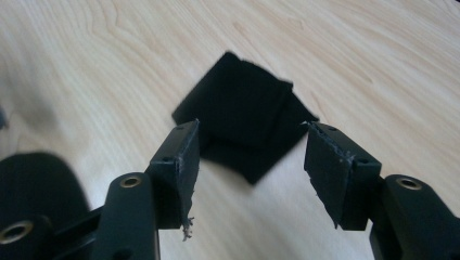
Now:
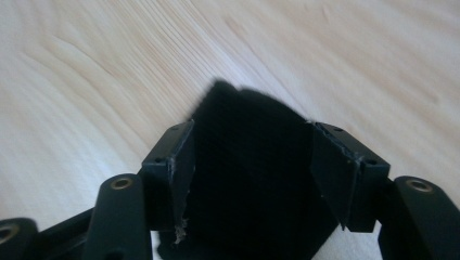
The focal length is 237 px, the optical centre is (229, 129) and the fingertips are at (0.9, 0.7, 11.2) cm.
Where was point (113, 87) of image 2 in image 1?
[155, 59]
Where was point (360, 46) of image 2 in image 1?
[324, 45]
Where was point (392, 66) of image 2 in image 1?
[344, 59]
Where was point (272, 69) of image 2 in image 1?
[264, 56]
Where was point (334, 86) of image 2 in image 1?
[304, 68]
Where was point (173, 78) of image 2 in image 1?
[196, 55]
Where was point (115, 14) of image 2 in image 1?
[157, 15]
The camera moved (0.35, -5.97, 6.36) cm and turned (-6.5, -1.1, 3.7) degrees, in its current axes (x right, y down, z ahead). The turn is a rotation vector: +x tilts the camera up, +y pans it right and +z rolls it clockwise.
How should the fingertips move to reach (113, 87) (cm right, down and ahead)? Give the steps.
Match in image 1: (155, 59)
Lens distortion: small
Without the rotation = (155, 59) rotated by (6.5, 1.1, -3.7) degrees = (152, 34)
Disparity in y = 34 - 87 = -53 px
Pixels from centre = 34 - 129 = -95 px
Depth = (focal length · move down - pixels from centre · move ahead) / disparity = (237 · (-5.97) - (-95) · 6.36) / (-53) = (-1414.89 - (-604.2)) / (-53) = -810.69 / (-53) = 15.3 cm
Right of the camera = (x - centre x) · depth / focal length = (113 - 229) · 15.3 / 237 = -7.5 cm
Down from the camera = (y - centre y) · depth / focal length = (87 - 129) · 15.3 / 237 = -2.7 cm
Offset = (right, down, depth) - fingertips = (-7.5, -2.7, 15.3) - (0.9, 0.7, 11.2) = (-8.4, -3.4, 4.1) cm
Between the fingers? no
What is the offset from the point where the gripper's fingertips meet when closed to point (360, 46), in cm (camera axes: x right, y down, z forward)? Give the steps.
Match in image 1: (324, 45)
Lens distortion: small
Without the rotation = (324, 45) rotated by (6.5, 1.1, -3.7) degrees = (327, 6)
Disparity in y = 6 - 46 = -40 px
Pixels from centre = 6 - 129 = -123 px
Depth = (focal length · move down - pixels from centre · move ahead) / disparity = (237 · (-5.97) - (-123) · 6.36) / (-40) = (-1414.89 - (-782.28)) / (-40) = -632.61 / (-40) = 15.8 cm
Right of the camera ≈ 8.9 cm
Down from the camera ≈ -5.6 cm
Offset = (right, down, depth) - fingertips = (8.9, -5.6, 15.8) - (0.9, 0.7, 11.2) = (8.0, -6.3, 4.6) cm
Between the fingers? no
